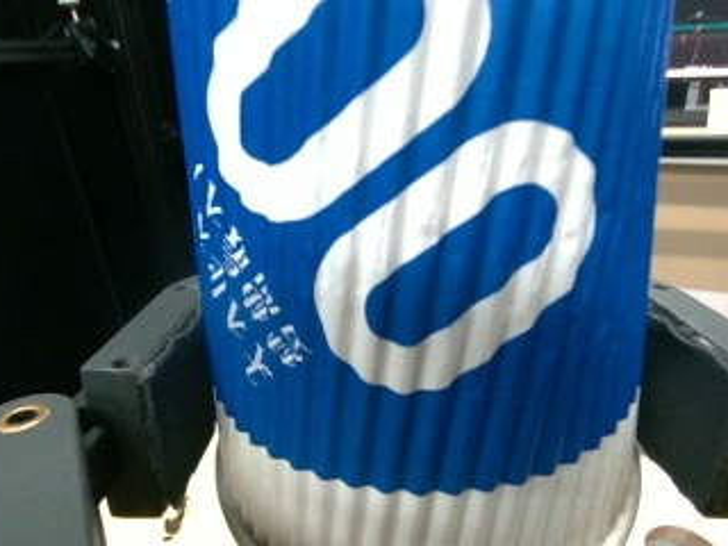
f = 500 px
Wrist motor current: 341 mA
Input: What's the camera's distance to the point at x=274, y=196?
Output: 5.2 cm.
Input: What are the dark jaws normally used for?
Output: They are used for grasping and holding objects.
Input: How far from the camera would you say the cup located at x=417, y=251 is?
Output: 5.1 cm.
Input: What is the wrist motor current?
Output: The wrist motor current is 341 mA.
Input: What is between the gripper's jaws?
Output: A ribbed blue and white container is between the jaws.
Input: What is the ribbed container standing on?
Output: It is standing on a pale, whitish surface.
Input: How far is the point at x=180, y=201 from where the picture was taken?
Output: 130.9 cm.
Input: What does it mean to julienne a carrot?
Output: Cut it into thin matchsticks
